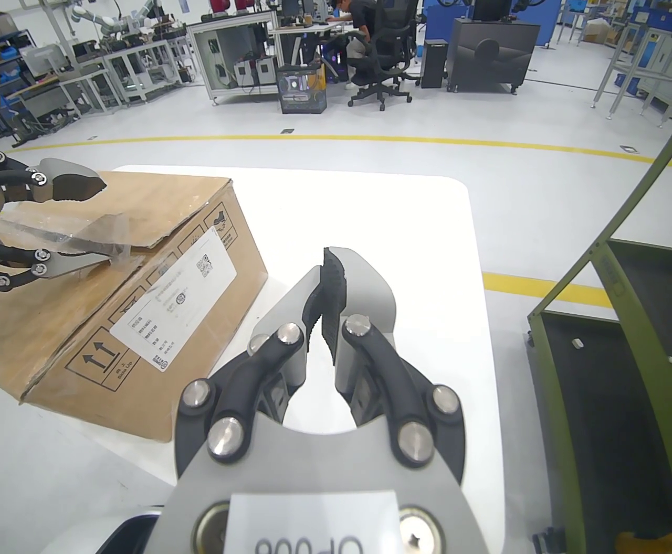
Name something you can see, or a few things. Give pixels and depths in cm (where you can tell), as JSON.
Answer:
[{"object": "box", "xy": [104, 315], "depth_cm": 16.9}, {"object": "dark tray", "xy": [602, 368]}]

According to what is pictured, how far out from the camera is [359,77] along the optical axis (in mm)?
2535

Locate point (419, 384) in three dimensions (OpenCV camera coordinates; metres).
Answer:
(0.028, 0.034, 0.074)

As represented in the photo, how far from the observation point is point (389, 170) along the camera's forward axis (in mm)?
1699

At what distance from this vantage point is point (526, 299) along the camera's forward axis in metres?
0.979

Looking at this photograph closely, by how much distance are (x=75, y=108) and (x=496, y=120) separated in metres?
5.860

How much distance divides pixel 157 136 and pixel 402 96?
2730 millimetres

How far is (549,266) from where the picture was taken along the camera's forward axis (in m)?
1.072

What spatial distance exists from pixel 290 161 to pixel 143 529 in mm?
2004

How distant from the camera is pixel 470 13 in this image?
2387 mm

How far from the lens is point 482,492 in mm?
200

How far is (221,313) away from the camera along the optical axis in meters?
0.287

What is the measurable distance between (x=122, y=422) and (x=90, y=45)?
20.057 ft

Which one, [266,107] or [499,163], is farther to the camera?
[266,107]

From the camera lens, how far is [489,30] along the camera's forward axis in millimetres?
2233

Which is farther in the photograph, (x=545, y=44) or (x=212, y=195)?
(x=545, y=44)

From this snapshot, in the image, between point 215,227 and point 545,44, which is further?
point 545,44

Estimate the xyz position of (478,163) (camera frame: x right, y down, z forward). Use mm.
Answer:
(1053, -742, 1668)
